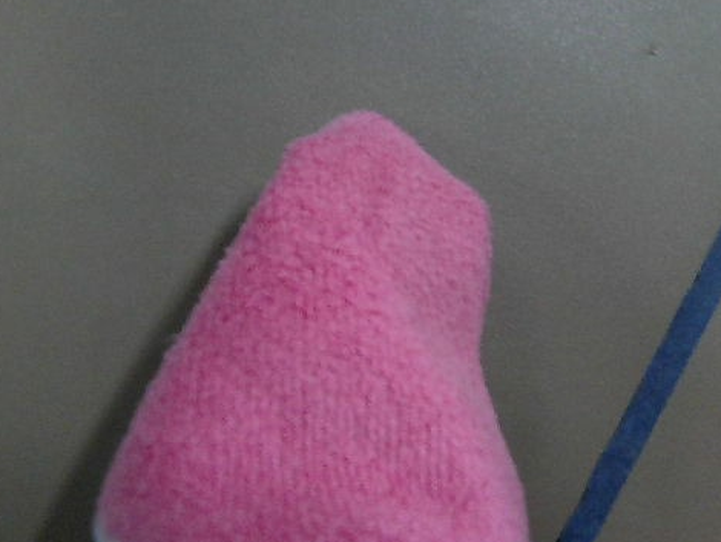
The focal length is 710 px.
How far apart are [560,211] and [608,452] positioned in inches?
2.67

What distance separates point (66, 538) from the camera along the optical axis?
186 mm

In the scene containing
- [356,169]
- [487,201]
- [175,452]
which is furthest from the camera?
[487,201]

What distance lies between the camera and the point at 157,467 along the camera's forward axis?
13.1 centimetres

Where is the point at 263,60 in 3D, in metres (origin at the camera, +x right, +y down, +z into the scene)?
(-0.025, -0.053, 0.180)

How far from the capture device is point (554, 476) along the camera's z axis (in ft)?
0.633

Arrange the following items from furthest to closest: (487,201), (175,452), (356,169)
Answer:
(487,201), (356,169), (175,452)

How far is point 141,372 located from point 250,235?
54mm

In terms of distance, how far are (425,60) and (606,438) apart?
0.113 meters

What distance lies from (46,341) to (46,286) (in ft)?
0.046

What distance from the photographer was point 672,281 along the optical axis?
0.192 m

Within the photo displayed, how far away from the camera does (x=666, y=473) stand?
0.640 feet

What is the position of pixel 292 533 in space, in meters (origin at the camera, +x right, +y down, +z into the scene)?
(-0.012, 0.045, 0.123)

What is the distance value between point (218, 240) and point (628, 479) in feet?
0.423

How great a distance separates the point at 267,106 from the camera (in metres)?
0.181

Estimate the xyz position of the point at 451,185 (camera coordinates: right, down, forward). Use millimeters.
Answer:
(23, -22, 180)

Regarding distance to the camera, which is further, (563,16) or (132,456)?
(563,16)

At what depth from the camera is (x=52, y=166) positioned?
0.178 meters

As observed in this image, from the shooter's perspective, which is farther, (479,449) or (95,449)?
(95,449)

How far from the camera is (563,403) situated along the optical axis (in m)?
0.192

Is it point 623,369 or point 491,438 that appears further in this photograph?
point 623,369

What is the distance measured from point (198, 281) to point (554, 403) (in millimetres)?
100

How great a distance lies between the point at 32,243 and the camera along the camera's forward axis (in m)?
0.180
